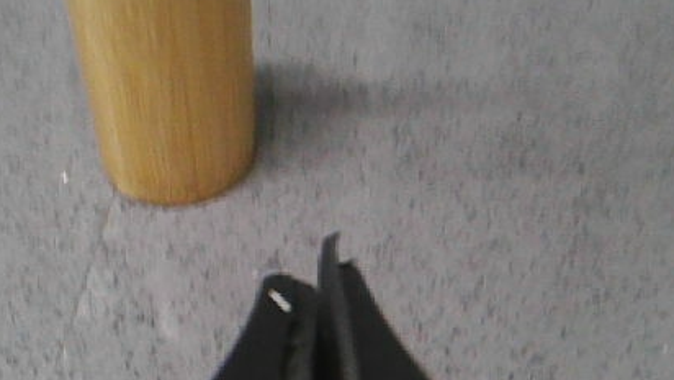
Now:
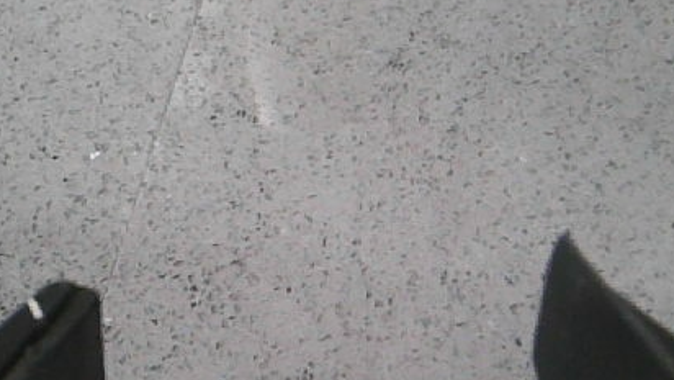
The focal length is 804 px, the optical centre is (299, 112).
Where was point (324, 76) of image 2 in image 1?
[213, 279]
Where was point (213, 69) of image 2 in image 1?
[114, 282]
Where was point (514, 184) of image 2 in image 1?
hidden
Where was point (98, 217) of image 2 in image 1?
out of view
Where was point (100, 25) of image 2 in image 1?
[13, 253]
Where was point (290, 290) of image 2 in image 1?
out of view
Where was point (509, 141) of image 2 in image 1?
hidden
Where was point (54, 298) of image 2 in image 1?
on the gripper
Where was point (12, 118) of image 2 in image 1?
out of view
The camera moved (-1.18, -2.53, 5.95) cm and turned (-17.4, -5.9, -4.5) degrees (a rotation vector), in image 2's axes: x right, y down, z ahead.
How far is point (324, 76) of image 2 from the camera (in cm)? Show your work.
In image 1: (213, 279)
Lens distortion: small
With the camera's turn undone = (213, 279) rotated by (17.4, 5.9, 4.5) degrees = (294, 28)
Shift in y = 28 - 76 = -48 px
Pixels from centre = 28 - 112 = -84 px
Depth = (focal length * move down - pixels from centre * move ahead) / shift = (804 * (-2.53) - (-84) * 5.95) / (-48) = (-2034.12 - (-499.8)) / (-48) = -1534.32 / (-48) = 32.0 cm
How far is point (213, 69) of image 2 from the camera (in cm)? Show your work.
In image 1: (114, 282)
Lens distortion: small
With the camera's turn undone = (114, 282) rotated by (17.4, 5.9, 4.5) degrees = (199, 23)
Shift in y = 23 - 69 = -46 px
Pixels from centre = 23 - 112 = -89 px
Depth = (focal length * move down - pixels from centre * move ahead) / shift = (804 * (-2.53) - (-89) * 5.95) / (-46) = (-2034.12 - (-529.55)) / (-46) = -1504.57 / (-46) = 32.7 cm
